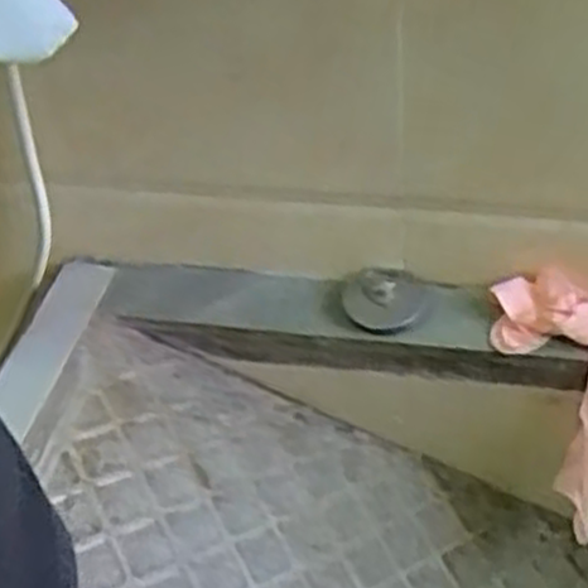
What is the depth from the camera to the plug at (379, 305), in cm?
51.6
